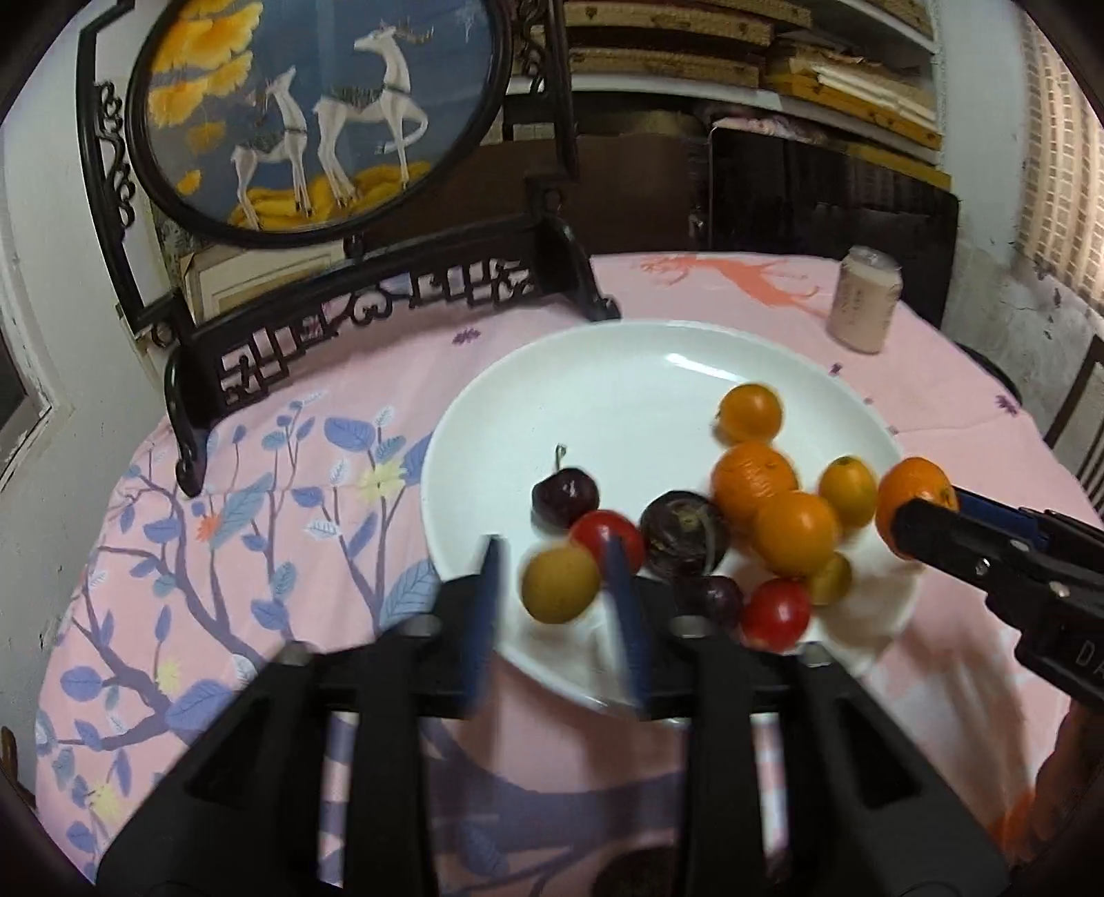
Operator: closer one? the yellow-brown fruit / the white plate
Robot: The yellow-brown fruit
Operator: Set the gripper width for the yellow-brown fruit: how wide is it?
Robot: 1.0 inches
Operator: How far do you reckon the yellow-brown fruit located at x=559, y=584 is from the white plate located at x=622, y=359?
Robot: 7.8 inches
